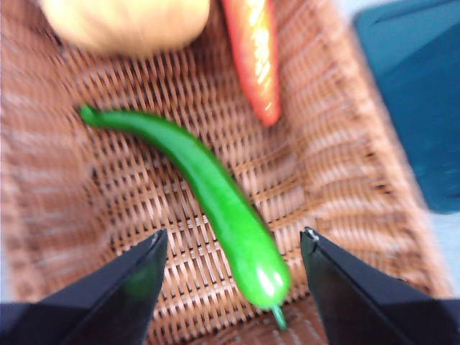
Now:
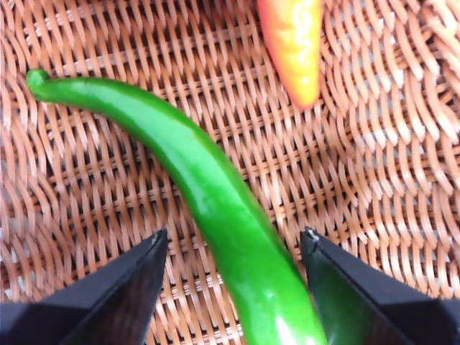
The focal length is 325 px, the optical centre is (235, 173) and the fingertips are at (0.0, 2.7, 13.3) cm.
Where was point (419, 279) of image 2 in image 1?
[357, 238]
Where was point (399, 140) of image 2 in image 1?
[334, 143]
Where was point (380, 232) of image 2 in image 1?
[330, 209]
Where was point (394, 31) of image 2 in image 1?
[324, 72]
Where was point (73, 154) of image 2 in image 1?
[111, 163]
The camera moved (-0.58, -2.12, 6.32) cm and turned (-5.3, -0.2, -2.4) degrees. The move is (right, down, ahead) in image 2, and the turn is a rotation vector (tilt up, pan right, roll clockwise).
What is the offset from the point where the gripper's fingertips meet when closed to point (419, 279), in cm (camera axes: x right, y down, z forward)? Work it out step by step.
Same point in image 1: (357, 238)
Lens distortion: small
Corrected for the turn = (357, 238) rotated by (5.3, 0.2, 2.4) degrees = (354, 212)
Parallax in y = 212 − 279 = -67 px
Pixels from centre = 212 − 173 = 39 px
Depth = (focal length × move down − pixels from centre × move ahead) ÷ parallax = (325 × (-2.12) − 39 × 6.32) ÷ (-67) = (-689 − 246.48) ÷ (-67) = -935.48 ÷ (-67) = 14.0 cm
Right of the camera = (x − centre x) × depth ÷ focal length = (419 − 235) × 14.0 ÷ 325 = 7.9 cm
Down from the camera = (y − centre y) × depth ÷ focal length = (279 − 173) × 14.0 ÷ 325 = 4.6 cm
Offset = (right, down, depth) − fingertips = (7.9, 4.6, 14.0) − (0.0, 2.7, 13.3) = (7.9, 1.9, 0.7) cm
Between the fingers? no
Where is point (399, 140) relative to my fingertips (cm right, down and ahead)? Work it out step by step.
Same point in image 1: (334, 143)
Lens distortion: small
Corrected for the turn = (334, 143) rotated by (5.3, 0.2, 2.4) degrees = (338, 117)
Parallax in x = 338 − 399 = -61 px
Pixels from centre = 338 − 235 = 103 px
Depth = (focal length × move right − pixels from centre × move ahead) ÷ parallax = (325 × (-0.58) − 103 × 6.32) ÷ (-61) = (-188.5 − 650.96) ÷ (-61) = -839.46 ÷ (-61) = 13.8 cm
Right of the camera = (x − centre x) × depth ÷ focal length = (399 − 235) × 13.8 ÷ 325 = 7.0 cm
Down from the camera = (y − centre y) × depth ÷ focal length = (140 − 173) × 13.8 ÷ 325 = -1.4 cm
Offset = (right, down, depth) − fingertips = (7.0, -1.4, 13.8) − (0.0, 2.7, 13.3) = (7.0, -4.1, 0.5) cm
Between the fingers? no
